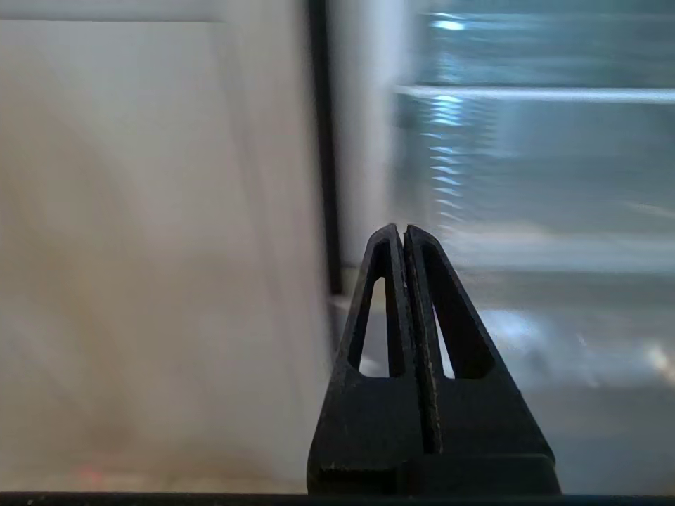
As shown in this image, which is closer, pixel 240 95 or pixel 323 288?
pixel 240 95

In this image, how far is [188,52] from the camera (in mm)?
446

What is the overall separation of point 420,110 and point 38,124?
1.355 feet

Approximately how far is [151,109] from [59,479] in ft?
3.751

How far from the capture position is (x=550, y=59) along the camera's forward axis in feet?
1.462

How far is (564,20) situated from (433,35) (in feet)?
0.416

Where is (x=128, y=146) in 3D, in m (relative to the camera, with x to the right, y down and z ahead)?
(-0.234, -0.119, 0.519)

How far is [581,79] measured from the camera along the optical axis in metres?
0.457

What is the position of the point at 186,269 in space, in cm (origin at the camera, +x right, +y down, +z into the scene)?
(-21.3, 2.4, 65.2)

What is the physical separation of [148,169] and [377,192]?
0.880ft

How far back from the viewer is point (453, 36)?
17.04 inches

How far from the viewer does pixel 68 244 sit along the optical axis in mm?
630

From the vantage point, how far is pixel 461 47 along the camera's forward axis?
44.0cm

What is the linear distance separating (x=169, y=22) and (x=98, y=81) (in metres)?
0.103

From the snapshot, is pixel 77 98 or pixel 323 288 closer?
pixel 77 98

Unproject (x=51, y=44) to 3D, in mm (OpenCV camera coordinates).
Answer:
(-273, -200, 446)

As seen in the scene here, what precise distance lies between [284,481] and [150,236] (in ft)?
2.700

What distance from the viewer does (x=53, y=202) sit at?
1.900 feet

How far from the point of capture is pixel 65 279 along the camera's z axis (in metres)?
0.677

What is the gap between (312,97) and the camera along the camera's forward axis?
475mm

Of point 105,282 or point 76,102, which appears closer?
point 76,102
